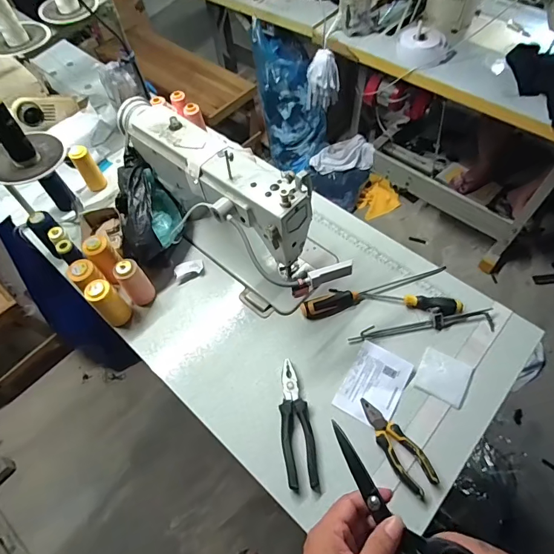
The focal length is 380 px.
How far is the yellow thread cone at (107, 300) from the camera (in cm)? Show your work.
Opposite edges: (89, 282), (128, 323)
Physical size across the view: about 10.4 cm
Size in pixels = sqrt((128 - 89)^2 + (323 - 282)^2) = 57 px
Depth = focal length * physical size / size in pixels = 380 * 10.4 / 57 = 69.3 cm
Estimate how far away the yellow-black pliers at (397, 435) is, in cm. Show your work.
Opposite edges: (360, 401), (423, 490)
Physical size across the view: about 17.5 cm
Size in pixels = sqrt((423 - 360)^2 + (490 - 401)^2) = 109 px
Depth = focal length * physical size / size in pixels = 380 * 17.5 / 109 = 61.0 cm
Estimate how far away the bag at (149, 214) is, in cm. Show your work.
Opposite edges: (129, 146), (150, 267)
Physical size across the view: about 26.2 cm
Size in pixels = sqrt((150 - 129)^2 + (267 - 146)^2) = 123 px
Depth = focal length * physical size / size in pixels = 380 * 26.2 / 123 = 80.9 cm
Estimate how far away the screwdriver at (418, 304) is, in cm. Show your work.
Opposite edges: (359, 296), (463, 308)
Physical size across the view: about 20.0 cm
Size in pixels = sqrt((463 - 359)^2 + (308 - 296)^2) = 105 px
Depth = focal length * physical size / size in pixels = 380 * 20.0 / 105 = 72.4 cm
